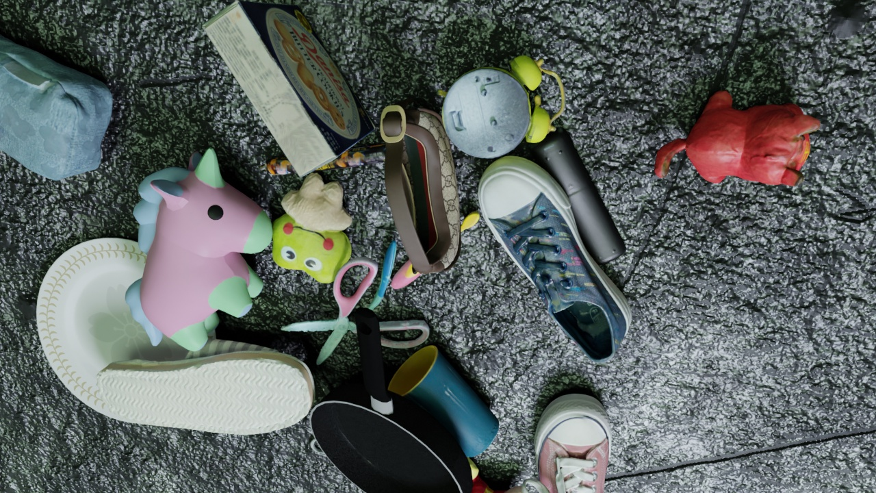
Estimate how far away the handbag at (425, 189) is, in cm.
59.4
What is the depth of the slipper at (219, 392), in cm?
74.1
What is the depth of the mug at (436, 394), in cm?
72.6
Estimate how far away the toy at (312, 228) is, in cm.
68.3
